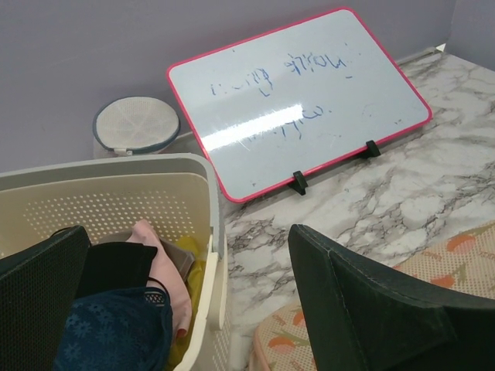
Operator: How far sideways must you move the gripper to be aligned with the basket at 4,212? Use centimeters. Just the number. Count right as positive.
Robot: -28.0
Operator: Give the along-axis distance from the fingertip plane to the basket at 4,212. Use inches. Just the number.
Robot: 8.1
